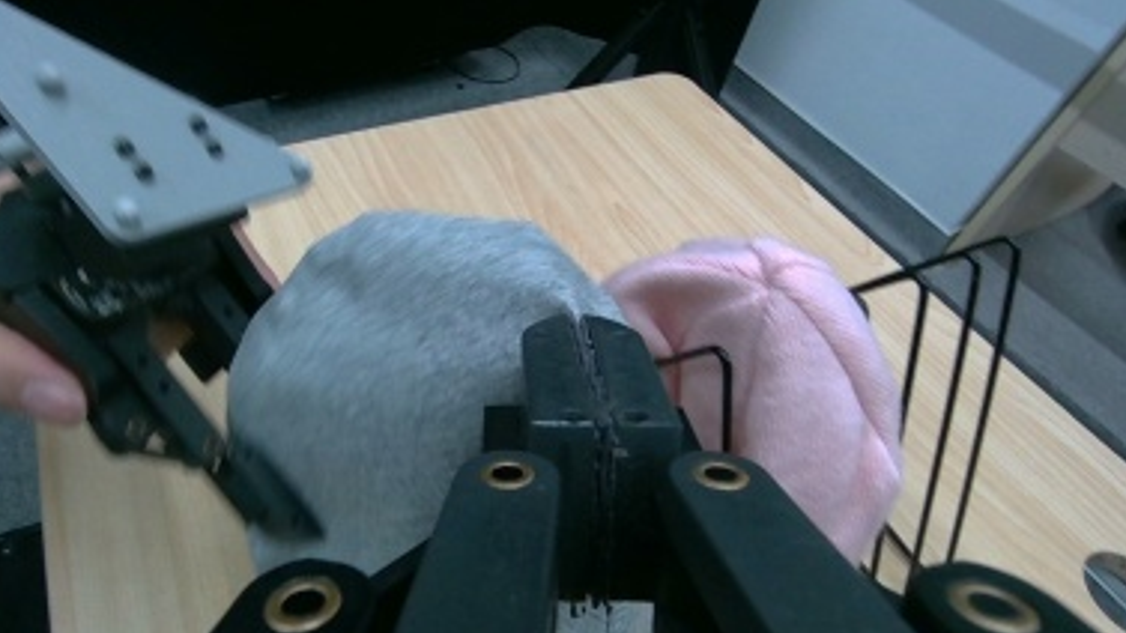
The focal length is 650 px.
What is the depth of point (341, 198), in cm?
50.0
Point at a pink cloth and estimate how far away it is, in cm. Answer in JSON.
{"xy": [745, 297], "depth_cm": 20.8}
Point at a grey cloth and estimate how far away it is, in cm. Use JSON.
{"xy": [380, 353], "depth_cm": 16.8}
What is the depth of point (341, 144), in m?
0.539
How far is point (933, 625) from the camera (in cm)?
5.4
